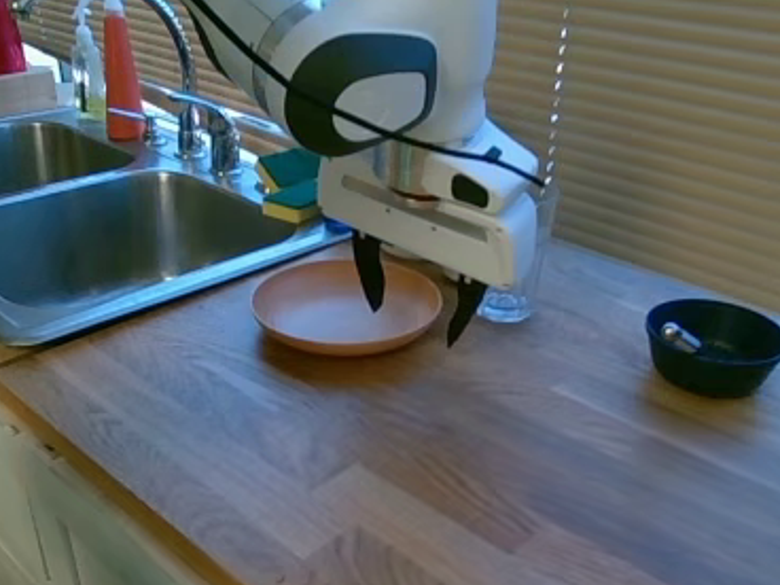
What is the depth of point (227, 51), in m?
0.583
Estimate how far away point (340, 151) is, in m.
0.558
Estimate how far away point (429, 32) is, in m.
0.543
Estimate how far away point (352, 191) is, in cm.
71.3
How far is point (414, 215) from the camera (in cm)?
68.8
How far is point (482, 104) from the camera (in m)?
0.615
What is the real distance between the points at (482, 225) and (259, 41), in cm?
21.8
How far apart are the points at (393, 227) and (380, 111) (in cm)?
17.2
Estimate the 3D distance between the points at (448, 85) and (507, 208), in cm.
9.9
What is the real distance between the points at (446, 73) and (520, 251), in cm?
14.9
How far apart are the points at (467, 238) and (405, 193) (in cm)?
6.0
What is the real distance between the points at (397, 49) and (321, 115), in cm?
6.3
